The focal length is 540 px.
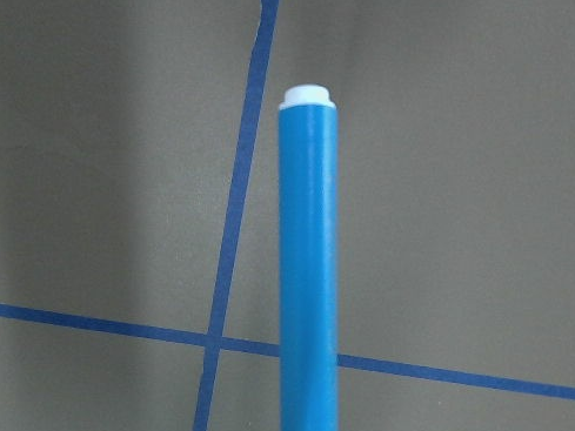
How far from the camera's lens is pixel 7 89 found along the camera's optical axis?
30.2cm

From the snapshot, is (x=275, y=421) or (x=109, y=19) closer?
(x=109, y=19)

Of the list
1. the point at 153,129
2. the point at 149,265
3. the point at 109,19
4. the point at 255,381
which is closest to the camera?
the point at 109,19

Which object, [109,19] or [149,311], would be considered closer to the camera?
[109,19]

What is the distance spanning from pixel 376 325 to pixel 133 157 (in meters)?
0.191

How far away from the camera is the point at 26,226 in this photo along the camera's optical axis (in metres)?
0.331

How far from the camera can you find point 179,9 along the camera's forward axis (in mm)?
291

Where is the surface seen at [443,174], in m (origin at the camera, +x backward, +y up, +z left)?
(-0.329, 0.024, -0.093)

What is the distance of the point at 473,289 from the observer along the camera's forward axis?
1.171 feet

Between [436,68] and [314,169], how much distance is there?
21.3 cm

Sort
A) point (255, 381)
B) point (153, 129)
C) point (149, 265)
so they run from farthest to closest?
point (255, 381)
point (149, 265)
point (153, 129)

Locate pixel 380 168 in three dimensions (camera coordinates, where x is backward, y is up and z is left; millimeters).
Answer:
(-326, 28, -55)

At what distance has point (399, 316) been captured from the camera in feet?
1.189

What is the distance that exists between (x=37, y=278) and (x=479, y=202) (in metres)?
0.283

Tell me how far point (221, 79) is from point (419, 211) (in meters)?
0.143

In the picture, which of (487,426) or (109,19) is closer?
(109,19)

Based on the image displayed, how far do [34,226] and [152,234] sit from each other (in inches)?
2.90

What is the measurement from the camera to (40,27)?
0.955ft

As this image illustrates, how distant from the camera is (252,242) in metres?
0.340

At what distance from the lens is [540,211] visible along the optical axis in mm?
339

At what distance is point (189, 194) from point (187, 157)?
23mm

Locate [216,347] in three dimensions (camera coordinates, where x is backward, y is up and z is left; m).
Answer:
(-0.367, -0.090, 0.048)

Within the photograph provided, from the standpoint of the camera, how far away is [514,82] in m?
0.311
